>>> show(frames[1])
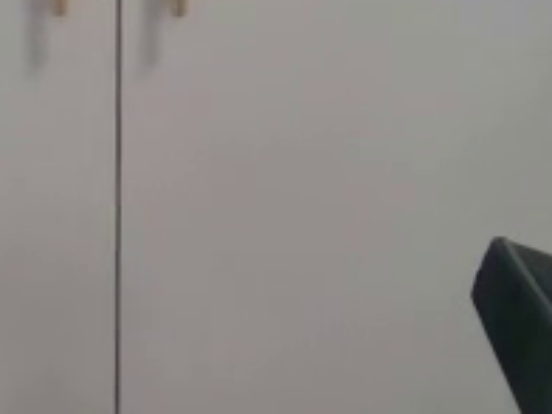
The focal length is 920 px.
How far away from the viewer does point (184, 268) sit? 76.2 cm
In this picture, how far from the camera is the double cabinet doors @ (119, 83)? 67.7 cm
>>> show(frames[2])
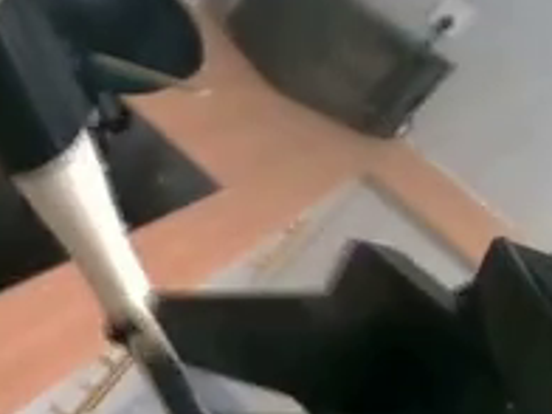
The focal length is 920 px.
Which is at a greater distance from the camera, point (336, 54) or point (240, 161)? point (336, 54)
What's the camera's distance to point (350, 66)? 185.4 cm
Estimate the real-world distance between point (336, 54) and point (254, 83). 17.5 cm
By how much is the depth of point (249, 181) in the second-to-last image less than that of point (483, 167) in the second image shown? 129.2 cm
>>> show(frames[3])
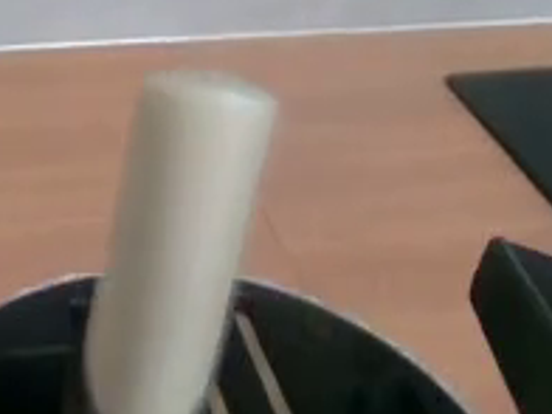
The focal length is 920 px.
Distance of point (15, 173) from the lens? 52.1 cm
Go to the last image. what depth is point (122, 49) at 66.3 cm
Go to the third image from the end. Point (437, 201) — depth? 76.3 cm
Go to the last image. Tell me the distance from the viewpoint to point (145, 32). 68.5 cm
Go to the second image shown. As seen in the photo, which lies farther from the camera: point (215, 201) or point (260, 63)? point (260, 63)
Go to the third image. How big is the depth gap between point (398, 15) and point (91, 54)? 12.4 cm
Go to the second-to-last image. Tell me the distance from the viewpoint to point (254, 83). 177.6 cm
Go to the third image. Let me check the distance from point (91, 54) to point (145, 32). 5.5 cm
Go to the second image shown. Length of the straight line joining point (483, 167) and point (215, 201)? 93.2 cm
